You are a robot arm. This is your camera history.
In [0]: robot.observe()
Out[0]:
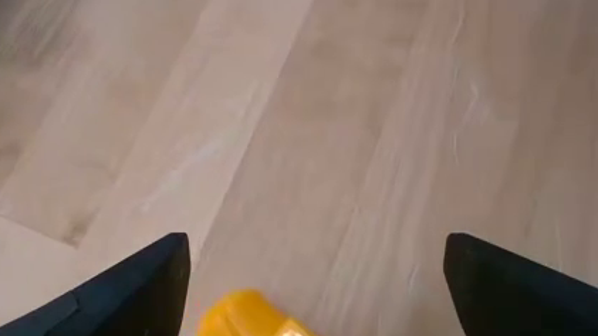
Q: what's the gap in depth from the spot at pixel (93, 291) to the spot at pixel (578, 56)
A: 0.112 meters.
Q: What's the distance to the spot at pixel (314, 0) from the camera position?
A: 0.207 meters.
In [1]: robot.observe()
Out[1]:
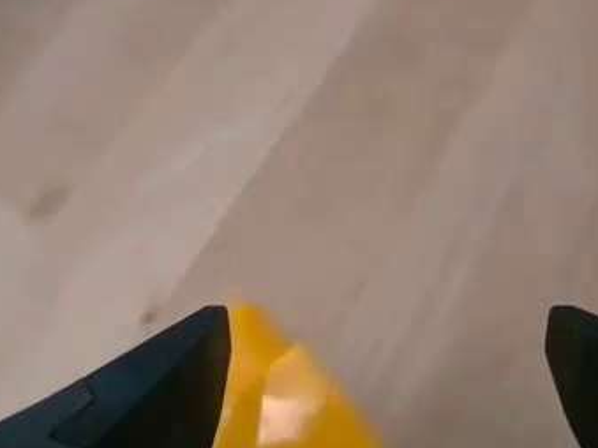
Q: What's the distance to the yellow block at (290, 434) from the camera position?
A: 0.130 meters.
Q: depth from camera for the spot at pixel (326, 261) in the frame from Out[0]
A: 0.162 meters.
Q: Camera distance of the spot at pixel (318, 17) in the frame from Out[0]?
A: 0.203 meters.
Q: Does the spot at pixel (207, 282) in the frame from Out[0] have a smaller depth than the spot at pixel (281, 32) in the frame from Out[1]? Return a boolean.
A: True
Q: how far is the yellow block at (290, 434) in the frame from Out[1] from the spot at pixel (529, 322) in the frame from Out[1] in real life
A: 0.076 meters.
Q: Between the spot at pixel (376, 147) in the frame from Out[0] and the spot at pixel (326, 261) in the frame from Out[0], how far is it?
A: 0.048 meters.
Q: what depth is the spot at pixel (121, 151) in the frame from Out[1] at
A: 0.188 meters.
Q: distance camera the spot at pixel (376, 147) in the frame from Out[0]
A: 0.177 meters.
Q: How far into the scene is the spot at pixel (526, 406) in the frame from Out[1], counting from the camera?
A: 0.150 meters.
